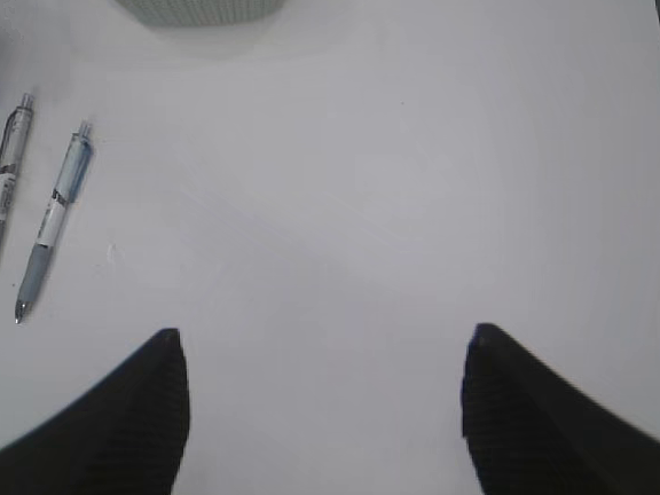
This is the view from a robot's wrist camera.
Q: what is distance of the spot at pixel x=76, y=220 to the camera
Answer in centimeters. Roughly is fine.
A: approximately 41 cm
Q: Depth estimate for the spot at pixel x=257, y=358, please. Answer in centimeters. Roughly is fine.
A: approximately 41 cm
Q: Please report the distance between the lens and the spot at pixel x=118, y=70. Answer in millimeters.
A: approximately 426 mm
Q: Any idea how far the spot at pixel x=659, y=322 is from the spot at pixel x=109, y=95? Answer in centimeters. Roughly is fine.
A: approximately 45 cm
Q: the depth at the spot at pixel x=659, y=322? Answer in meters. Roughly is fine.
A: approximately 0.43 m
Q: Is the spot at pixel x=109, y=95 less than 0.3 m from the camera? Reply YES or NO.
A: NO
